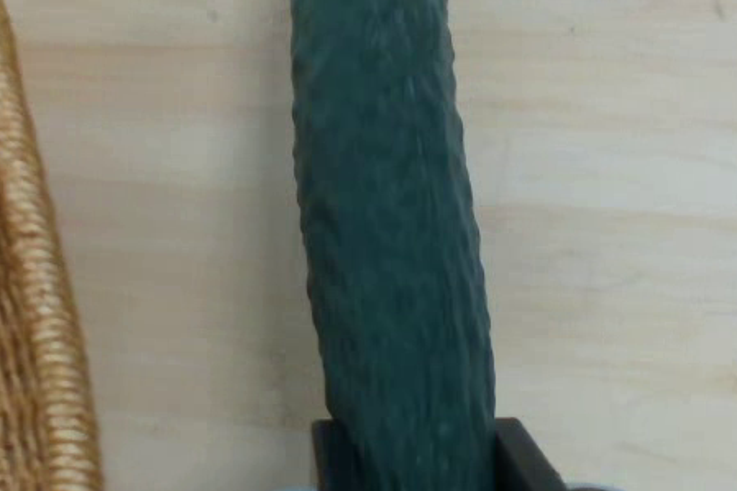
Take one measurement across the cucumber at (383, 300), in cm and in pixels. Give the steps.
True size ≈ 3.3 cm
Endpoints: (313, 309), (485, 288)
Size in pixels = √((485 − 313)² + (309 − 288)²) = 173 px
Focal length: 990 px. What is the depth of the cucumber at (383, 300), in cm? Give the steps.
Depth = focal length × true size / size in pixels = 990 × 3.3 / 173 = 18.9 cm
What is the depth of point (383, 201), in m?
0.184
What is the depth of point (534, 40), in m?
0.295
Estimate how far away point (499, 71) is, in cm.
29.4
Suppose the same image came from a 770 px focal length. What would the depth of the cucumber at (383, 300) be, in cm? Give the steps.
Depth = focal length × true size / size in pixels = 770 × 3.3 / 173 = 14.7 cm
